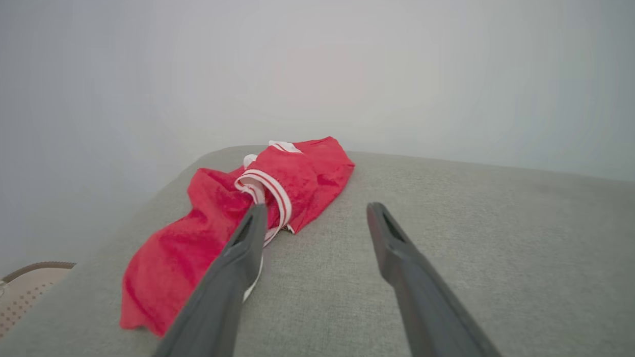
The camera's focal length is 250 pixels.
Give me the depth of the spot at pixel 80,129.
roughly 60.1cm

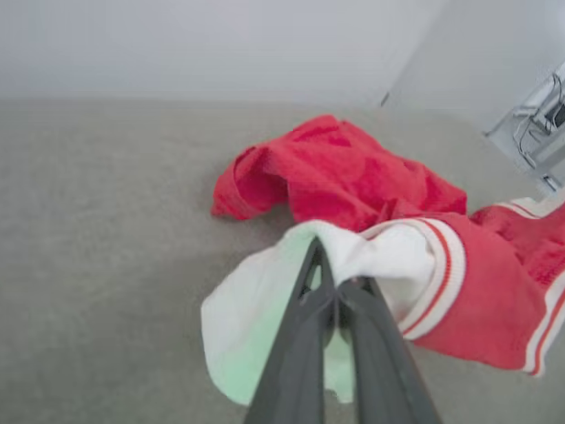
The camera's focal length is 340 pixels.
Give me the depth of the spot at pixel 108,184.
roughly 26.4cm

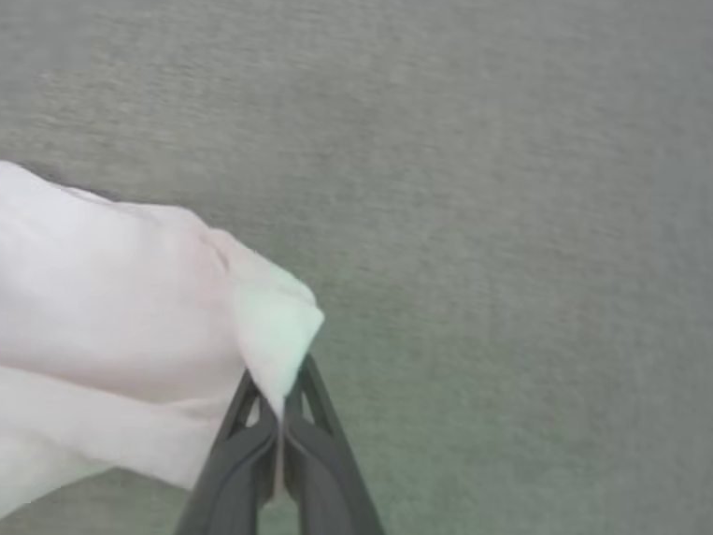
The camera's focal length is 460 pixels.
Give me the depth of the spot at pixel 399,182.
roughly 19.0cm

